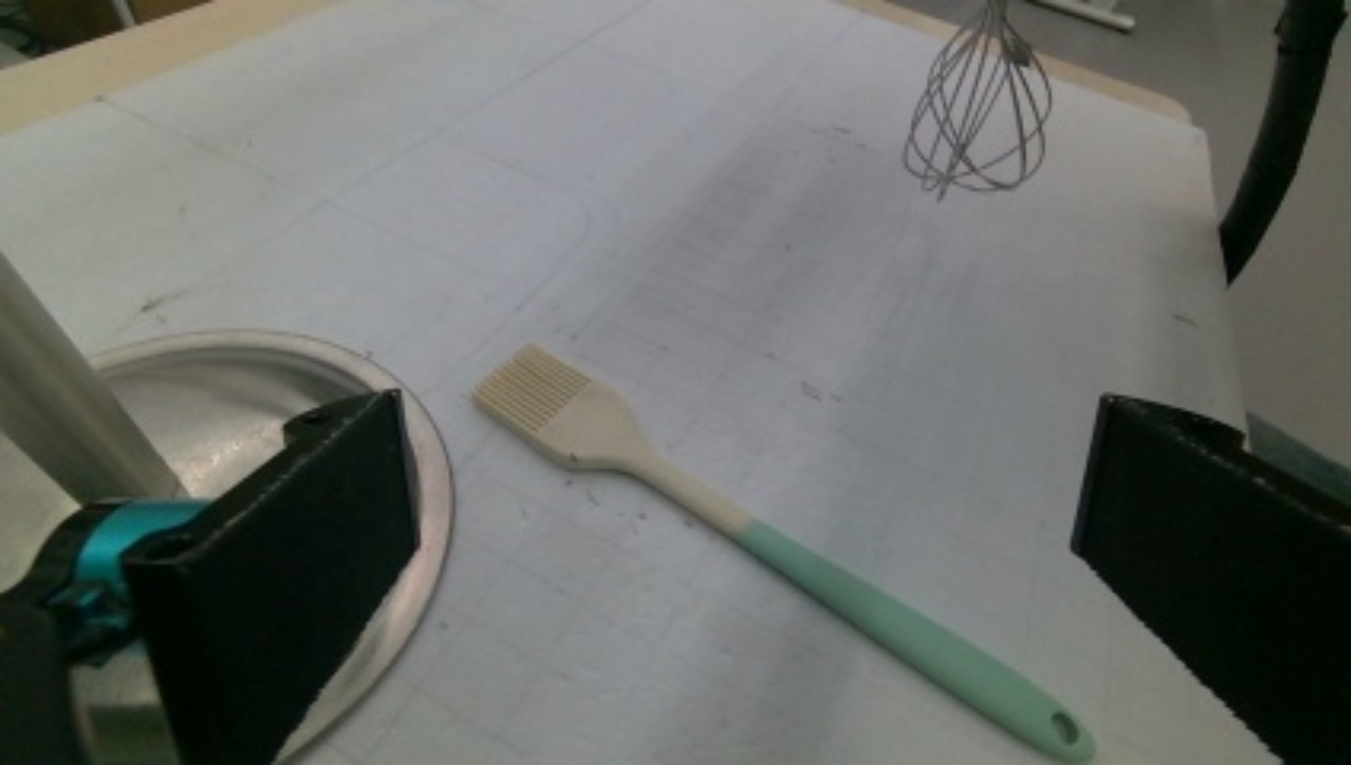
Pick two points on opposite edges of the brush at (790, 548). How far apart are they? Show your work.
Real span ≈ 19.7 cm
Endpoints: (495, 373), (1079, 720)
Span in the image = √((1079 − 495)² + (720 − 373)²) = 679 px
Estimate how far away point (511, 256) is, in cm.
28.0
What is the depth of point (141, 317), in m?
0.232
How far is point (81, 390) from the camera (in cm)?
14.1
